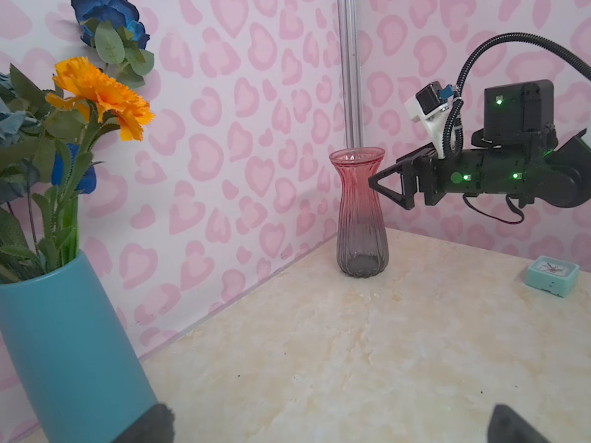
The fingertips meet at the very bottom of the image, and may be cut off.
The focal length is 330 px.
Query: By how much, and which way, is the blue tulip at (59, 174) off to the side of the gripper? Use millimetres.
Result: left: 232
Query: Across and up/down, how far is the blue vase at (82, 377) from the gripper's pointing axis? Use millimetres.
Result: left: 224 and down: 160
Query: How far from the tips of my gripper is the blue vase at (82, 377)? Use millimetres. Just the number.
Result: 318
